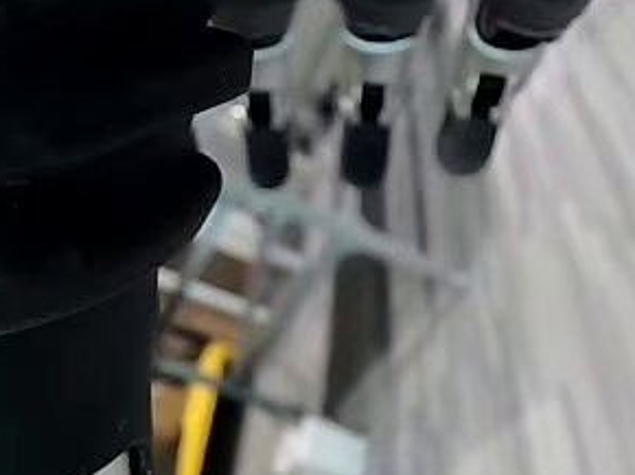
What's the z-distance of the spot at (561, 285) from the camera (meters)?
Depth: 1.047 m.
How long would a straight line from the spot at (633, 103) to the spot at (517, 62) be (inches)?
approx 41.3 in
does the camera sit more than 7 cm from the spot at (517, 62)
yes
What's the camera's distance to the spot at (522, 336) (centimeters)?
108.3 cm.
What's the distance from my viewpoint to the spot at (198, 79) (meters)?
Its depth is about 0.067 m.
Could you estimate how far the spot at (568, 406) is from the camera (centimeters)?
93.9 cm from the camera.
